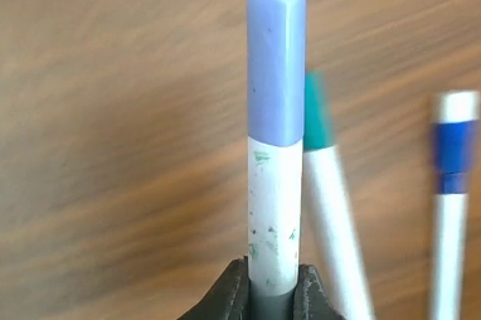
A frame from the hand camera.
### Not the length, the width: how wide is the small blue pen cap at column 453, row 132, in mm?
Approx. 18 millimetres

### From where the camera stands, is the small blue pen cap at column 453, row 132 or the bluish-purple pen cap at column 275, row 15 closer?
The bluish-purple pen cap

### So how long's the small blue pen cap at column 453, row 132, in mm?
Approx. 46 millimetres

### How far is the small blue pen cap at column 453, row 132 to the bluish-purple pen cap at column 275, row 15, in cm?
Approx. 14.8 centimetres

